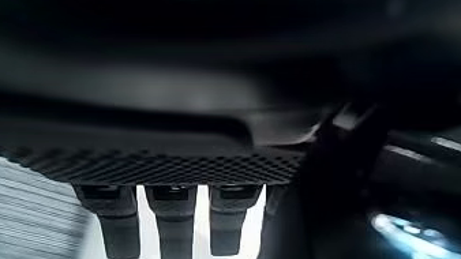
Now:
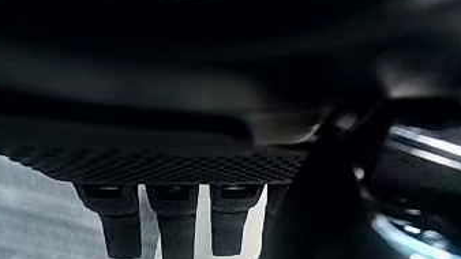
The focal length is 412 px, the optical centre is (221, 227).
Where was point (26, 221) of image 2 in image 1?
out of view
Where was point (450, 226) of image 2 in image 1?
on the gripper
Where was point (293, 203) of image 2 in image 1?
on the gripper
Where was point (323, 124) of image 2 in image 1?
on the gripper
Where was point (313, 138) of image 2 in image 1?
on the gripper
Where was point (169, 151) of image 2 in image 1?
on the gripper
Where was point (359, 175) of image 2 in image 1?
on the gripper
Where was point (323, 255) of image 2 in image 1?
on the gripper
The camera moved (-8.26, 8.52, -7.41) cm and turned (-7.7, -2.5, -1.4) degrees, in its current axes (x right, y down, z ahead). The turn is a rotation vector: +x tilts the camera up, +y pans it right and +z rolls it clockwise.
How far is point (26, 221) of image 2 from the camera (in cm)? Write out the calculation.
Same point in image 1: out of view, so can't triangulate
Depth by eye ≈ 58.2 cm
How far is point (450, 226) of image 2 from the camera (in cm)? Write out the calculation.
Same point in image 1: it moves with the camera, so can't triangulate
Depth by eye ≈ 6.1 cm
